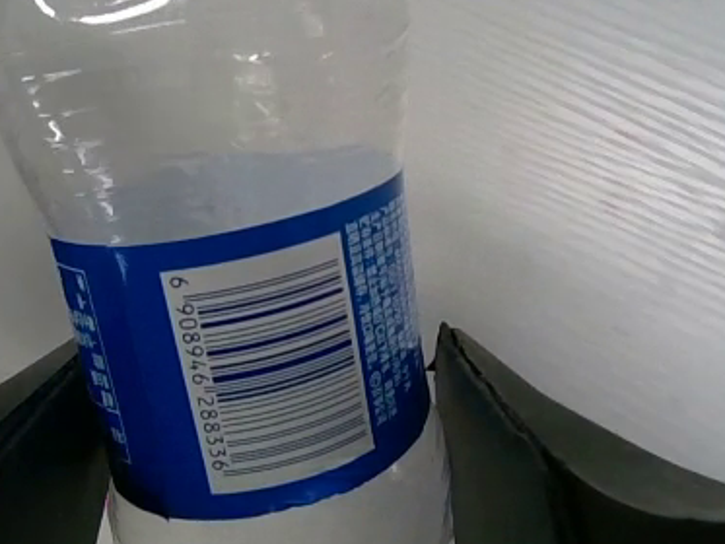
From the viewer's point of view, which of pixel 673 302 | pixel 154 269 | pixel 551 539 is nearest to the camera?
pixel 551 539

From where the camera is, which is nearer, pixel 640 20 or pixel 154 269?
pixel 154 269

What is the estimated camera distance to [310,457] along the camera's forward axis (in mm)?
109

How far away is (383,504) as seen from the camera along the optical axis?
0.117 m

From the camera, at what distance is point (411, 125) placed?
0.838 feet

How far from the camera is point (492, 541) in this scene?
0.334ft

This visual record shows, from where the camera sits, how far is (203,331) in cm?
10.3

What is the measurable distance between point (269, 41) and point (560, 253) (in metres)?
0.139

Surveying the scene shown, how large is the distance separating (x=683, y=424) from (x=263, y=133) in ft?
0.506

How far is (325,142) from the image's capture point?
11.6cm

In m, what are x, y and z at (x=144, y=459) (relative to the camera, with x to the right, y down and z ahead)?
(-0.032, 0.027, 0.109)

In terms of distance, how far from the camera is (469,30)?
0.250 metres

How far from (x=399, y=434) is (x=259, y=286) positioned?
34 millimetres

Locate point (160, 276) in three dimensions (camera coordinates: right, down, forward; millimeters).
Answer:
(-27, 1, 101)

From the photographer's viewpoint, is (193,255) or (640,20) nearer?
(193,255)

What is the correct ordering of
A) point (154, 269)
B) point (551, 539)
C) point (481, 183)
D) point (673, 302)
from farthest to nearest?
1. point (481, 183)
2. point (673, 302)
3. point (154, 269)
4. point (551, 539)

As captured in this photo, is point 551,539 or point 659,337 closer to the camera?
point 551,539

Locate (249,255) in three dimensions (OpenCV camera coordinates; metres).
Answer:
(-0.015, -0.002, 0.102)

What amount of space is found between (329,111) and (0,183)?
276 millimetres

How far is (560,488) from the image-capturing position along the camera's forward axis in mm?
77

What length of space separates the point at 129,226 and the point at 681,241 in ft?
0.542

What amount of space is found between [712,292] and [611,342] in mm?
30

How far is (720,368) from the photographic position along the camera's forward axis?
209 mm
